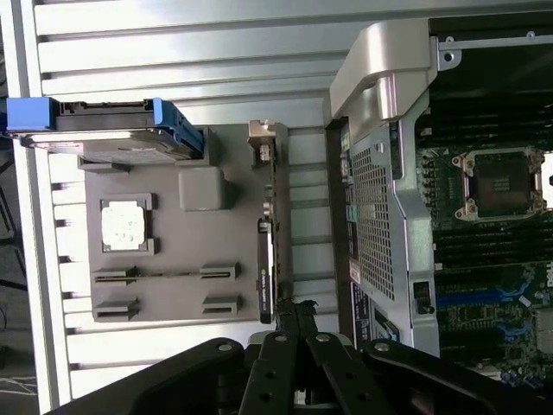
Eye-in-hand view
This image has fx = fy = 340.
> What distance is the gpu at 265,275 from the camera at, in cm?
~29.2 cm.
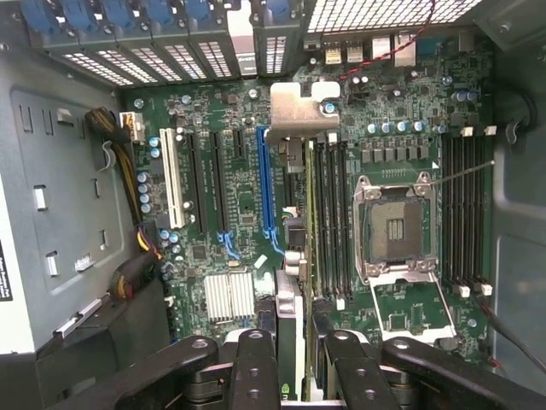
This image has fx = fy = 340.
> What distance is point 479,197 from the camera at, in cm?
~30.3 cm.
